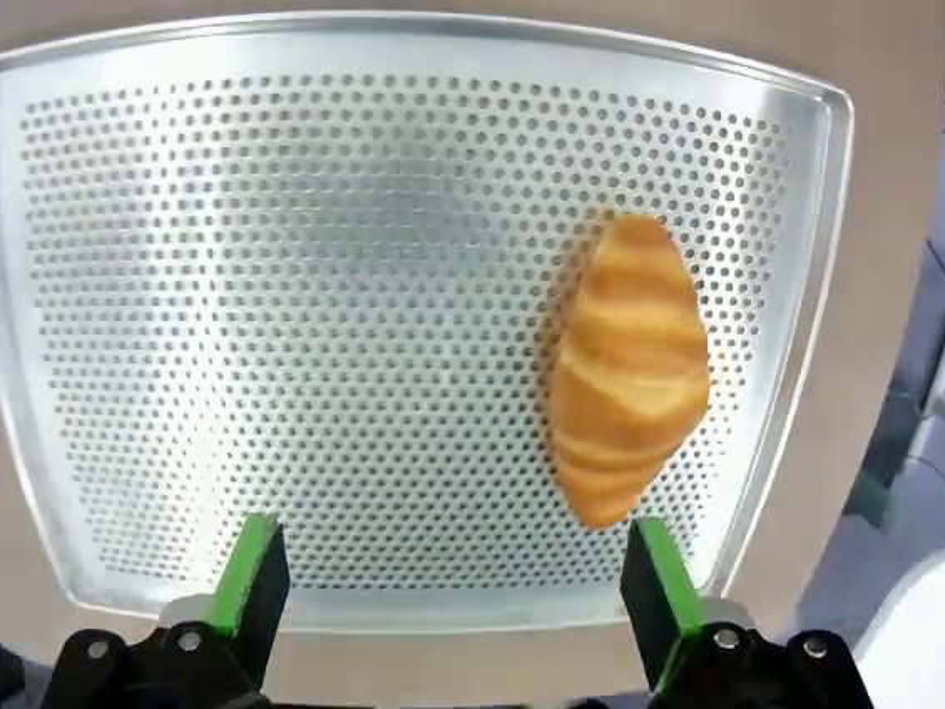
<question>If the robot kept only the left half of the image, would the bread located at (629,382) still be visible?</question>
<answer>No.</answer>
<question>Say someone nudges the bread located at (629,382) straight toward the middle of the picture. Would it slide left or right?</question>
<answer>Left.</answer>
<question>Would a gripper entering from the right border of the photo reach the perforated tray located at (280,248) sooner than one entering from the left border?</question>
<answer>No.</answer>
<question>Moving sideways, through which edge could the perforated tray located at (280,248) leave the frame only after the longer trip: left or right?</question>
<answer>Right.</answer>
